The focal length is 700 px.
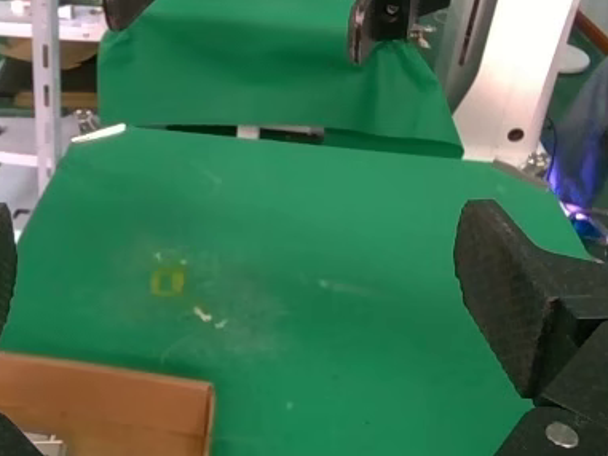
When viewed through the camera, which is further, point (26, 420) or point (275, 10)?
point (275, 10)

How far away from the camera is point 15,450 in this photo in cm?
8.2

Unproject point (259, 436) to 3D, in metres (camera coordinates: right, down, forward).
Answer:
(-0.037, 0.159, 0.546)

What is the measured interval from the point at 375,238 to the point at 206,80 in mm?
712

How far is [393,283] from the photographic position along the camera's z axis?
2.340 feet

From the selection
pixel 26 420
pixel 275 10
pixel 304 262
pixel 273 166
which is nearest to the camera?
pixel 26 420

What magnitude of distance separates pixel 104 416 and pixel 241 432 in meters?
0.106

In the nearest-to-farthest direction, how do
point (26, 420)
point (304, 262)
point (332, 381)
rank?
point (26, 420) < point (332, 381) < point (304, 262)

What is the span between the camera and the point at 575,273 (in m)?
0.138

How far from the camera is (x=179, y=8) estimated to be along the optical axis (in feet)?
4.180

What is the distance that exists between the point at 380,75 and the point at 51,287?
2.928 feet

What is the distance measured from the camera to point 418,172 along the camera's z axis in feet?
2.916

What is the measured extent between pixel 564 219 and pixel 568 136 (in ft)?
4.921

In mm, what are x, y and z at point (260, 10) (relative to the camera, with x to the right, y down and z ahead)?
(-83, -413, 1297)

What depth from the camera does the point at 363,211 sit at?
0.804 meters

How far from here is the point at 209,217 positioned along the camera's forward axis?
75.0 centimetres

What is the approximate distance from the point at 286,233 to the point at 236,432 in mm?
257

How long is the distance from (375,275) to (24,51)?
1.581m

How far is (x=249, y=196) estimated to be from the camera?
793 mm

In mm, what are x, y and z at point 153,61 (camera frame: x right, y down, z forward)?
(-296, -328, 1323)

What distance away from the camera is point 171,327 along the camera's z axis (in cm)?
61.7

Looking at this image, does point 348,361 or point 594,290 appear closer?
point 594,290

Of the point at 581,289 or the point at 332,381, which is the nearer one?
the point at 581,289
